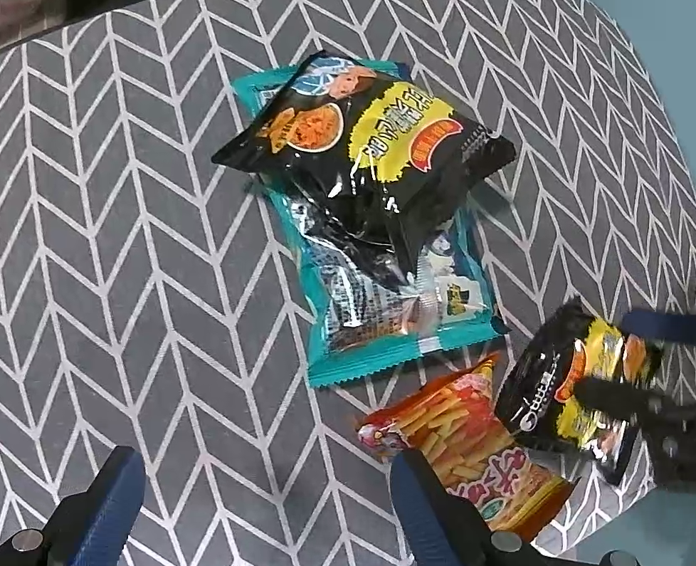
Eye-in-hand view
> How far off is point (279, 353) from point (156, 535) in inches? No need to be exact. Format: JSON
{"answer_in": 4}
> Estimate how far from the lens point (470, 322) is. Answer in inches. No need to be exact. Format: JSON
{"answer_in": 8}
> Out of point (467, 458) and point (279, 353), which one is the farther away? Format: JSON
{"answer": "point (279, 353)"}
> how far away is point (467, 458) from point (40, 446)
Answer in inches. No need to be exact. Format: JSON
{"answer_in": 8}
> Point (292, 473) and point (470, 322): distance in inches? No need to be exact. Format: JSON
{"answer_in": 4}
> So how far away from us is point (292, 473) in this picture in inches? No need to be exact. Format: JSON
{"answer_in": 7}
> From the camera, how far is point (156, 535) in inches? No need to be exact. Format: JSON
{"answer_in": 7}
